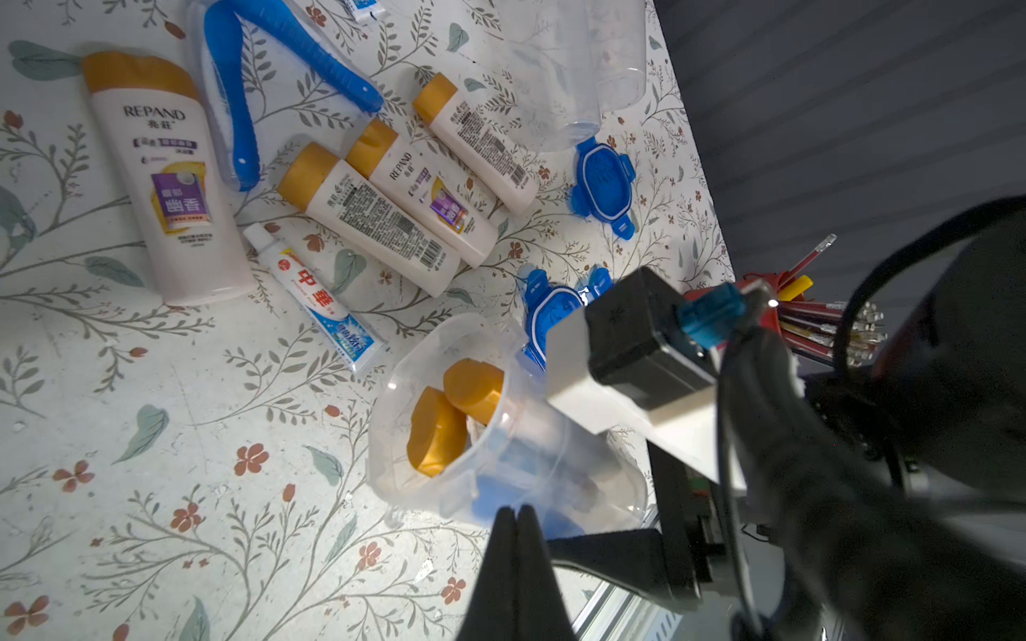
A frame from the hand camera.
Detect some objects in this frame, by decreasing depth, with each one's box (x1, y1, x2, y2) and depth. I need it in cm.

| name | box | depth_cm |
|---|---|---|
| blue plastic lid | [570, 138, 636, 240] | 41.3 |
| pencil | [778, 301, 844, 321] | 36.1 |
| white bottle | [414, 73, 539, 214] | 28.0 |
| white bottle | [345, 118, 498, 268] | 24.7 |
| toothpaste tube | [243, 223, 384, 374] | 23.4 |
| blue plastic handle | [222, 0, 384, 114] | 22.8 |
| white bottle | [278, 143, 460, 297] | 22.2 |
| blue plastic handle | [204, 0, 260, 192] | 21.0 |
| white bottle | [82, 51, 256, 306] | 17.8 |

